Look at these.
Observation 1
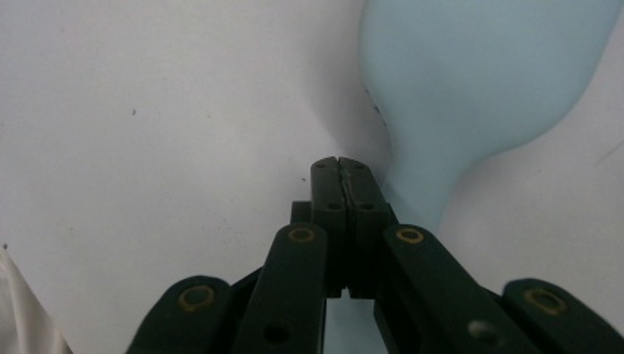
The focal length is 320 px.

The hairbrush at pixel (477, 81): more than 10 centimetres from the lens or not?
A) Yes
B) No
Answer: B)
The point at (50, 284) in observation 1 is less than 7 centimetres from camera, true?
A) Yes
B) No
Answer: B)
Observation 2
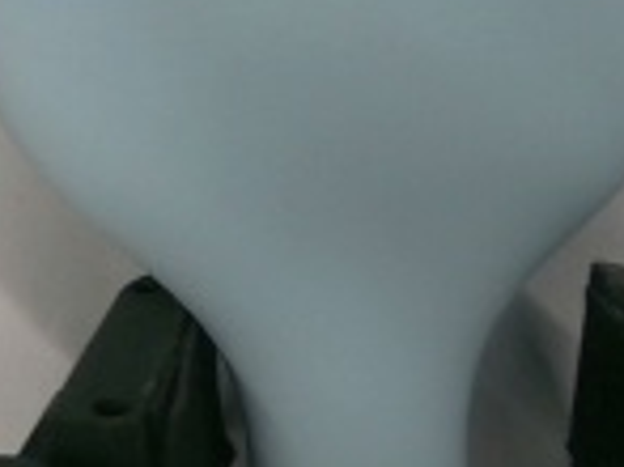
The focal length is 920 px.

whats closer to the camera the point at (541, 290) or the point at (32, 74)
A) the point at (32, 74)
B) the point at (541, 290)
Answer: A)
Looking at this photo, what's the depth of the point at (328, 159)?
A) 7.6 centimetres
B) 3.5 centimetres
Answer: A)
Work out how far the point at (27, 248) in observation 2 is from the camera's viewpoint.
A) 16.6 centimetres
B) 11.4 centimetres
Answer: B)
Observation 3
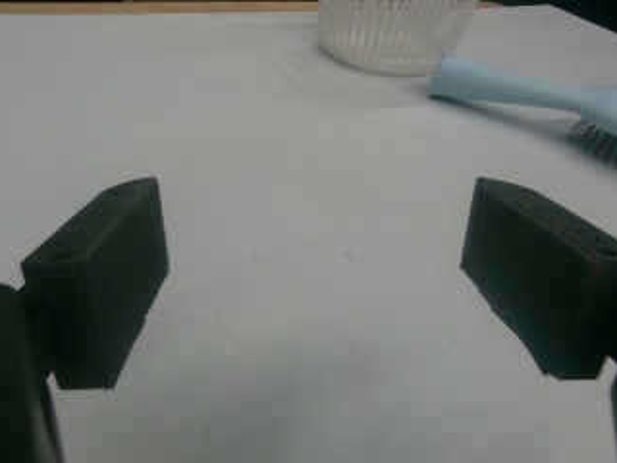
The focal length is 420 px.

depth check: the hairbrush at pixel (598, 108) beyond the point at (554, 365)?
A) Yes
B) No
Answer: A)
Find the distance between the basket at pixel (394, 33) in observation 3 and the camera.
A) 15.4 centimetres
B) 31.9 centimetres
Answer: B)
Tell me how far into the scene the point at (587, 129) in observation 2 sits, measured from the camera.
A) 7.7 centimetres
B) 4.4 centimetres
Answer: A)
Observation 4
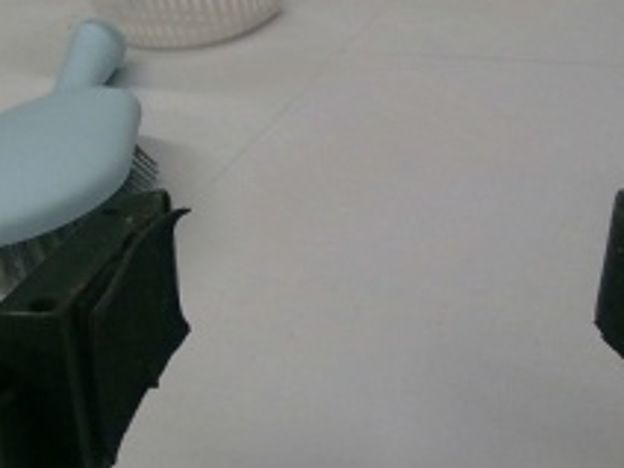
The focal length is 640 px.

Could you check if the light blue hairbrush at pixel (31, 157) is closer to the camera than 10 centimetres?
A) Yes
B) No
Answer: B)
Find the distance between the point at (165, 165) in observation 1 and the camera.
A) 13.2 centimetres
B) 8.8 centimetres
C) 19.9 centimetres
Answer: A)
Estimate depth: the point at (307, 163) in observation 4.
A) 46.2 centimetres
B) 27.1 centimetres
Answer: B)
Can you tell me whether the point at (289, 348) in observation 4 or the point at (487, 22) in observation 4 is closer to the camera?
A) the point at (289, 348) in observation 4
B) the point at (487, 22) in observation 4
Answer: A)
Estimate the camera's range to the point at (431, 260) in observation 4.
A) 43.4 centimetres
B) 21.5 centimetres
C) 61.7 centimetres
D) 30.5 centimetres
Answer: B)
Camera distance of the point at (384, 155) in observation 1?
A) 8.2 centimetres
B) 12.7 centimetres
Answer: B)
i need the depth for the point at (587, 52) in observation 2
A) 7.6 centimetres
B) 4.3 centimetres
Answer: A)
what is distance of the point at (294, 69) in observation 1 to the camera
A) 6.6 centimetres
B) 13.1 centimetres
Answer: B)
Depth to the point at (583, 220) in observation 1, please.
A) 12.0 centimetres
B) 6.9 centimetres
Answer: A)
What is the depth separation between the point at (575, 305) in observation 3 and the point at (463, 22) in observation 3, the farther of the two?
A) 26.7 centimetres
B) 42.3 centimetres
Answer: A)
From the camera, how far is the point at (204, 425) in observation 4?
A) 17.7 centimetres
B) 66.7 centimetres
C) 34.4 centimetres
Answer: A)
